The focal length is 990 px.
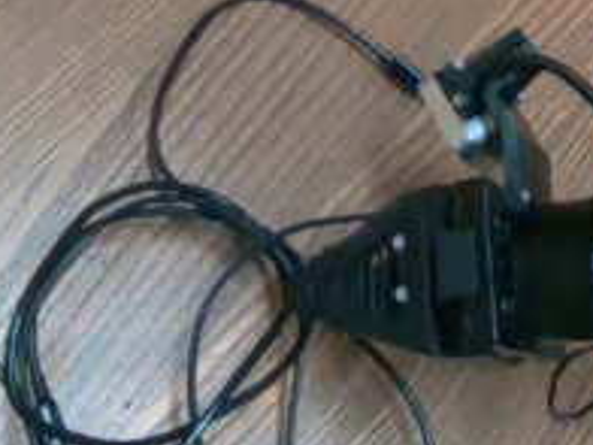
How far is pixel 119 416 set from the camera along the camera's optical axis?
47.1 centimetres

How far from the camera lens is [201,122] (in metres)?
0.53

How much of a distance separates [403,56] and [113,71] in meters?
0.17

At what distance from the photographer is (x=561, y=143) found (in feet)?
1.90

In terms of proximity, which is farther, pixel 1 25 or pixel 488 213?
pixel 1 25

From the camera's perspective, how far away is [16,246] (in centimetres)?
48.5

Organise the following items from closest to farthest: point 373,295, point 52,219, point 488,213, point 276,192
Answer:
point 488,213
point 373,295
point 52,219
point 276,192

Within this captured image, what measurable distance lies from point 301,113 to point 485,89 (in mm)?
152

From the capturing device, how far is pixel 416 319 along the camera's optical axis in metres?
0.39

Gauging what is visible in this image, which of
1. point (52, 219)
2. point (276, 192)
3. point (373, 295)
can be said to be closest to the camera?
point (373, 295)

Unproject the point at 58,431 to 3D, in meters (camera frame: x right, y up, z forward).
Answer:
(-0.112, -0.098, 0.460)

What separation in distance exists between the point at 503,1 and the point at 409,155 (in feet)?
0.41

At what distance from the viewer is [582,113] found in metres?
0.59

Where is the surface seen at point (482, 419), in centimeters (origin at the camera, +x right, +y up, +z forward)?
(9.5, -10.1, 51.3)

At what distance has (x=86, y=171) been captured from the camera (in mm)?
506

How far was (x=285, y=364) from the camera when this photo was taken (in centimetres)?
49.8

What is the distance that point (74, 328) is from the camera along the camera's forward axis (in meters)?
0.48

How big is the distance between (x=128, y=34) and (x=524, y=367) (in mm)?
279

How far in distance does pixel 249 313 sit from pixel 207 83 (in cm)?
13.0

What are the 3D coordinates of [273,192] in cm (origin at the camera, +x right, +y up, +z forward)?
(-1.3, 1.6, 52.7)

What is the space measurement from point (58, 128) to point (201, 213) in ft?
0.28

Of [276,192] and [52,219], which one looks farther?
[276,192]
